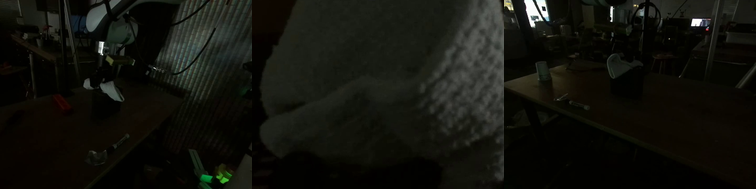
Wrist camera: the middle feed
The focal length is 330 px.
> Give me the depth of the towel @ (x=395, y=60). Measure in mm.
108
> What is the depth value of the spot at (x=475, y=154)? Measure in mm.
114
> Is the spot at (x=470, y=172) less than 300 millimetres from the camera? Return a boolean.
True
